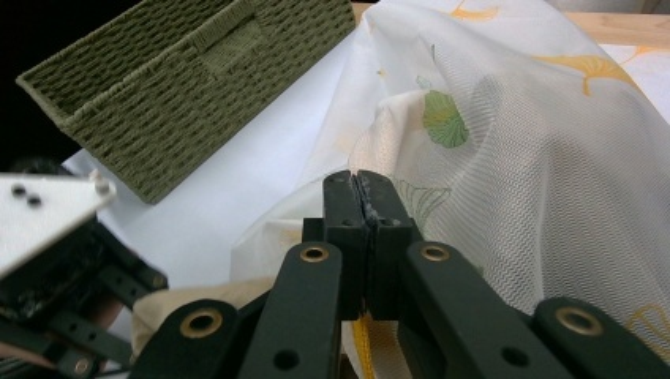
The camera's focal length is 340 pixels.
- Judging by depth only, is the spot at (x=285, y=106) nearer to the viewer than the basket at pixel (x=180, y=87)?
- No.
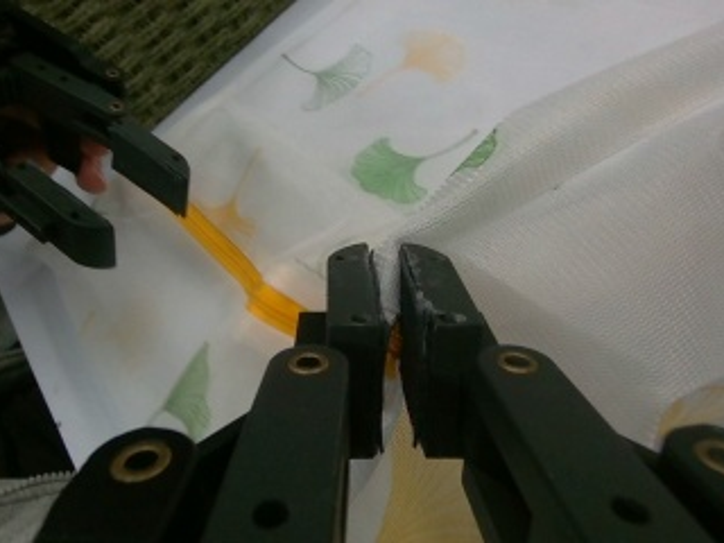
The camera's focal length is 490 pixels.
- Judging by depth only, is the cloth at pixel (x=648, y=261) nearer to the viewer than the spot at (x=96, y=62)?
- Yes.
